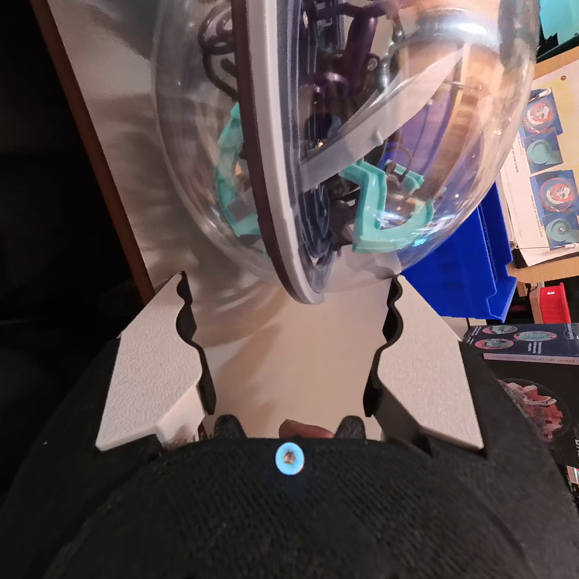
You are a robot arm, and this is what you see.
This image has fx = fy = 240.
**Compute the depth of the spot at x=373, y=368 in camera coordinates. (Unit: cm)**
7.4 centimeters

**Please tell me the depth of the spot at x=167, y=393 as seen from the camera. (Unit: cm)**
6.6 centimeters

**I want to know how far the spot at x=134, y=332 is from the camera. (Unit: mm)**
85 millimeters

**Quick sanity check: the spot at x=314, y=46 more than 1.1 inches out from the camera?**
Yes

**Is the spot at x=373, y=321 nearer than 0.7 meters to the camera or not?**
Yes

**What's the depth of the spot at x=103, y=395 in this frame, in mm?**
65 millimeters

